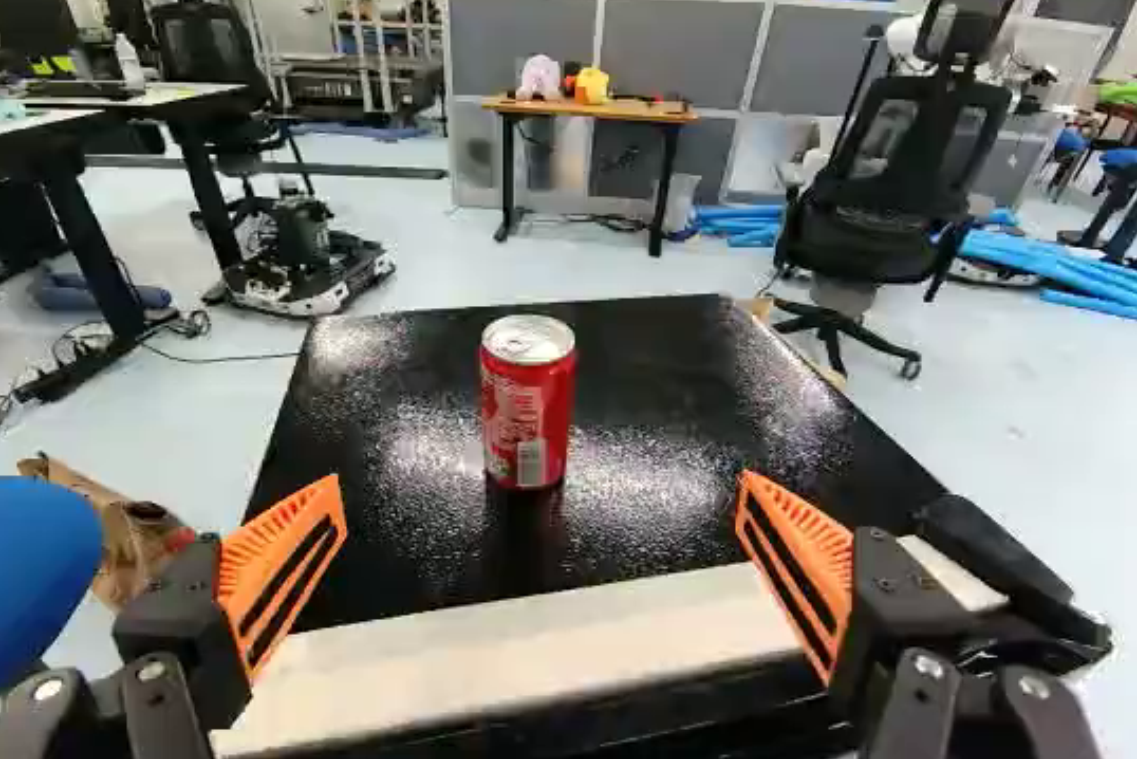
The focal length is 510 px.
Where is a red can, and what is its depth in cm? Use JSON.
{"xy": [561, 396], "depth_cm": 29.9}
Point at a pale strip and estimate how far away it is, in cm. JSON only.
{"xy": [537, 652], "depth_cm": 25.1}
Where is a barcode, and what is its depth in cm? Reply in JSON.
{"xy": [533, 461], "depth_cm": 32.0}
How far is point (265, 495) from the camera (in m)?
0.33
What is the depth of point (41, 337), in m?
1.92
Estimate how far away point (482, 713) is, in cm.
23.0
